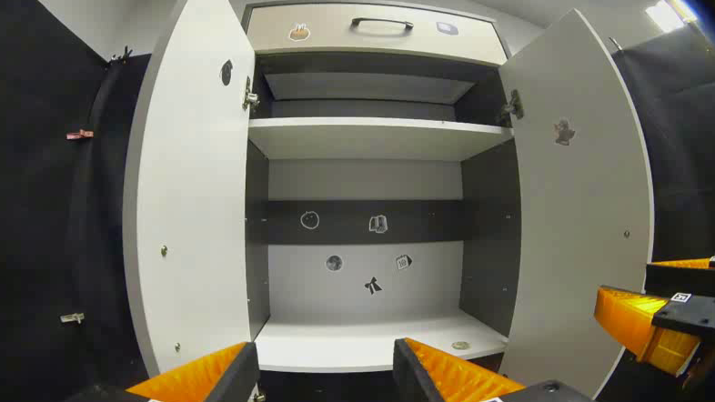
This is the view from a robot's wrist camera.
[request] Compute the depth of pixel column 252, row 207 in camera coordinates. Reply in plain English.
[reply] The camera's distance to pixel column 252, row 207 comes out to 51 centimetres.
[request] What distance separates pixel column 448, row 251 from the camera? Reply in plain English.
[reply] The distance from the camera to pixel column 448, row 251 is 71 centimetres.
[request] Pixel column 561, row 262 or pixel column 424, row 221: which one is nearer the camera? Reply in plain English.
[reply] When pixel column 561, row 262 and pixel column 424, row 221 are compared by distance to the camera, the closer is pixel column 561, row 262.
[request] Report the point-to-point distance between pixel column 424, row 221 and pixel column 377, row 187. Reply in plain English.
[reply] The direct distance between pixel column 424, row 221 and pixel column 377, row 187 works out to 15 centimetres.
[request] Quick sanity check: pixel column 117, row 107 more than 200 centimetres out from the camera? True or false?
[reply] false
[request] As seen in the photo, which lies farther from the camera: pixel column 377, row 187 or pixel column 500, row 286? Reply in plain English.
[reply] Out of pixel column 377, row 187 and pixel column 500, row 286, the one further from the camera is pixel column 377, row 187.
